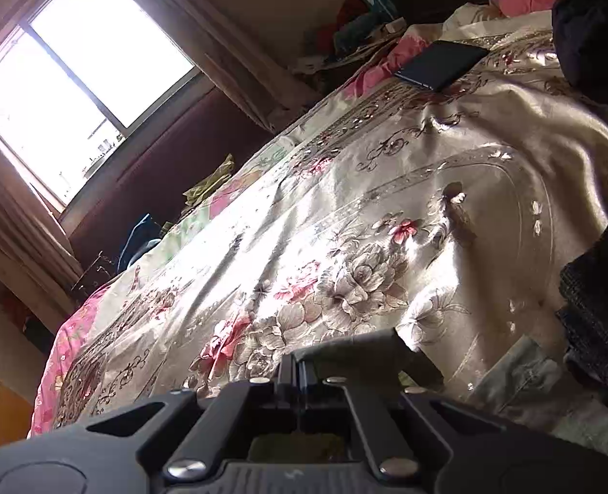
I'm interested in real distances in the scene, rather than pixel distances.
| Distance (the spot at (x=144, y=72), the spot at (x=255, y=201)) | 1.86 m |
| distance from camera to the spot at (x=472, y=282) | 0.27 m |
| farther one between the spot at (x=340, y=49) and the spot at (x=267, y=21) | The spot at (x=267, y=21) |
| the spot at (x=214, y=68) → the spot at (x=218, y=67) length | 0.02 m |
| Euclidean distance the spot at (x=340, y=49) to the spot at (x=472, y=282) | 1.56 m |
